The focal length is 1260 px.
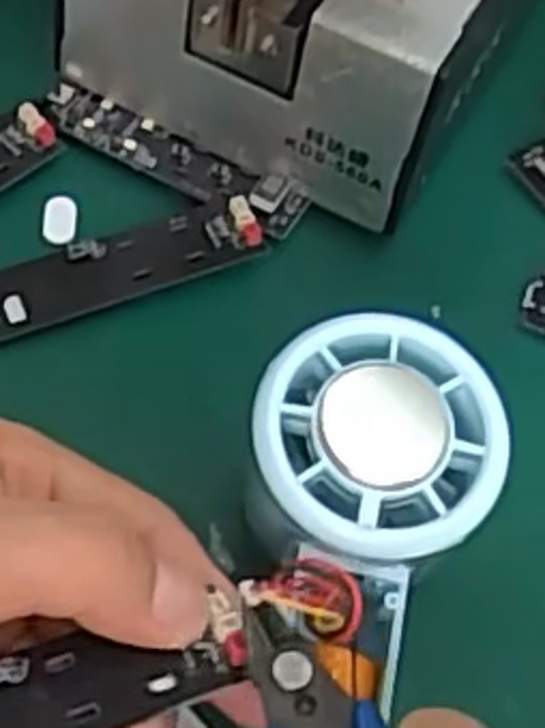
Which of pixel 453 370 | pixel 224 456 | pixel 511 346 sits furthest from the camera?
pixel 511 346

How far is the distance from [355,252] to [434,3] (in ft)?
0.278

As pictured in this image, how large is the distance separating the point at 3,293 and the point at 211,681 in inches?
5.64

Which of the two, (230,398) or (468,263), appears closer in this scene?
(230,398)

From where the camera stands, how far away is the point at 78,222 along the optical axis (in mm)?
388

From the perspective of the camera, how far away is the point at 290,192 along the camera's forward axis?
15.74 inches

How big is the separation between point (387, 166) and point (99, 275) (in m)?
0.092

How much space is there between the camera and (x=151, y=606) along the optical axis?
26.7 cm

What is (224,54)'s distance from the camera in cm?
37.1

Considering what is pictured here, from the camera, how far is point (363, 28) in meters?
0.341

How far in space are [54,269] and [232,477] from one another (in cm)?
8.5

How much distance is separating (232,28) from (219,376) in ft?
0.333

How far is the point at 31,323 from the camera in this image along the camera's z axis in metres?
0.366

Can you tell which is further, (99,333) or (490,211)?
(490,211)

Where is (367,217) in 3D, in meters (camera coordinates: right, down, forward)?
(0.030, -0.046, 0.394)

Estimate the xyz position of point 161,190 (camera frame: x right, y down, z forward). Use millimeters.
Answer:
(-35, -55, 399)

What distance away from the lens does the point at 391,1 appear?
0.349 meters

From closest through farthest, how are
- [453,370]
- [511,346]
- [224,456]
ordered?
1. [453,370]
2. [224,456]
3. [511,346]

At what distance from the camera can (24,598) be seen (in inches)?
9.93

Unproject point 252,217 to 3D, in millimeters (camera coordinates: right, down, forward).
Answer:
(-6, -45, 390)

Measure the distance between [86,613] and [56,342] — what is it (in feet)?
0.403

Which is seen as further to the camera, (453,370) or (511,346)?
(511,346)

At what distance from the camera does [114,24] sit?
1.269 feet
